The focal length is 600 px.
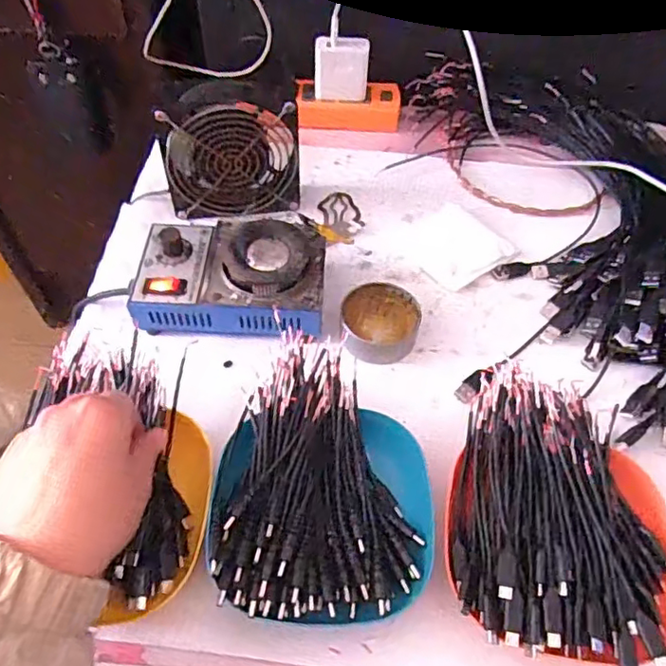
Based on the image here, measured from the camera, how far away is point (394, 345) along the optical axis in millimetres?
483

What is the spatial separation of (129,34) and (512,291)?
49.2cm

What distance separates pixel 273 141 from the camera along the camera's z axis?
1.751 feet

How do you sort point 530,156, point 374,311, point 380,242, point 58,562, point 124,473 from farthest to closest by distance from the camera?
point 530,156 > point 380,242 > point 374,311 > point 124,473 > point 58,562

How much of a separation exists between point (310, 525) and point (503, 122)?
18.82 inches

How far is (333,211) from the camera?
1.897 ft

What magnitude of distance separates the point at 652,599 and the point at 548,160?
1.414ft

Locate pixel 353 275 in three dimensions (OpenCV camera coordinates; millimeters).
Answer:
(18, -52, 538)

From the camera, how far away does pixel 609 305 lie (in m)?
0.490

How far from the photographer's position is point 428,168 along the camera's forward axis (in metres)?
0.621

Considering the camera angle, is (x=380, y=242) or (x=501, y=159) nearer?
(x=380, y=242)

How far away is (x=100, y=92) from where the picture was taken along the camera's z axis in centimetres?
68.9

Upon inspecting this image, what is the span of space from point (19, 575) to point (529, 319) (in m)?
0.407

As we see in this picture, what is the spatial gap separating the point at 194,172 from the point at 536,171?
34.4 centimetres

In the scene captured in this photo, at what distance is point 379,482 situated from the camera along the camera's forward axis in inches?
15.67

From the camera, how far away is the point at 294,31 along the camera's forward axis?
61.4cm

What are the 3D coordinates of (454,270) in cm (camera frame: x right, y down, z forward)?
(10.8, -5.5, 52.9)

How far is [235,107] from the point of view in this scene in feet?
1.696

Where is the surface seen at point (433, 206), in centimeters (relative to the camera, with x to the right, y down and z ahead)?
(9.8, -12.5, 59.0)

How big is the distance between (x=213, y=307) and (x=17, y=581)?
24.7 cm

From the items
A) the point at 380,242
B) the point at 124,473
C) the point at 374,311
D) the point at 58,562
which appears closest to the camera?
the point at 58,562

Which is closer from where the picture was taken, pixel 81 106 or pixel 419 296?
pixel 419 296

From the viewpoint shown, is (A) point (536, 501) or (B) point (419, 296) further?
(B) point (419, 296)
